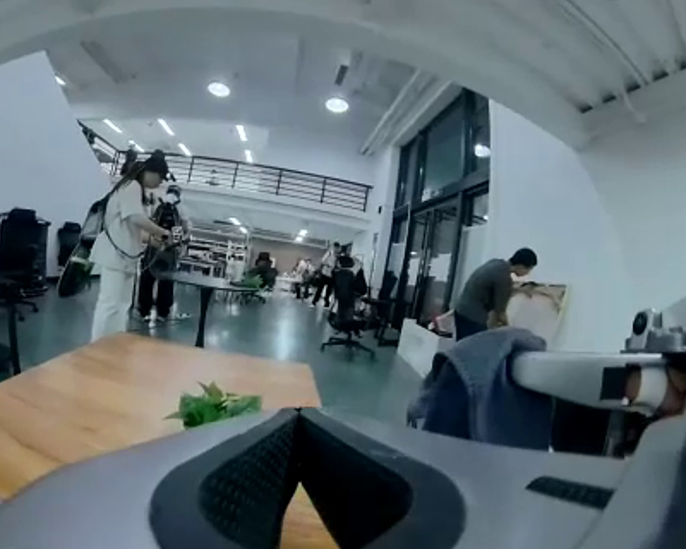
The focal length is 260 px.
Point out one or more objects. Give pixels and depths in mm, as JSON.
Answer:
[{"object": "plant", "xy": [208, 405], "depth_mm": 464}]

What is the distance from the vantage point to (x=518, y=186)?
2574 millimetres

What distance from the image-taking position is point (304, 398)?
90.4 cm

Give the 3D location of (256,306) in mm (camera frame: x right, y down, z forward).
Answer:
(-1682, 625, 4829)

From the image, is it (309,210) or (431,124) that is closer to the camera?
(431,124)

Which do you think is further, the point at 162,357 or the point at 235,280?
the point at 235,280

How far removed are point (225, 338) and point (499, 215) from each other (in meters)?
3.476

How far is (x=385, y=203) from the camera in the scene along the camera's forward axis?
19.512 ft

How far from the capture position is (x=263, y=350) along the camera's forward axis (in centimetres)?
265.5

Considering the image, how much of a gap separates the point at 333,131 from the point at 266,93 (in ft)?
6.583

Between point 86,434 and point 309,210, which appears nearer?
point 86,434

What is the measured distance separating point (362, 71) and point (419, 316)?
4.942m

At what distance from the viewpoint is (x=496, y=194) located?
2.898 meters

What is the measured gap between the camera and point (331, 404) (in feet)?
6.156

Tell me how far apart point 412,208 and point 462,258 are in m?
1.758

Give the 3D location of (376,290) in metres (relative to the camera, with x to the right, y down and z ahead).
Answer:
(0.767, 0.369, 5.946)

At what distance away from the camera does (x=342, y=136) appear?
6.622 metres

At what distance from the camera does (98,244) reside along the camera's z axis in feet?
4.103
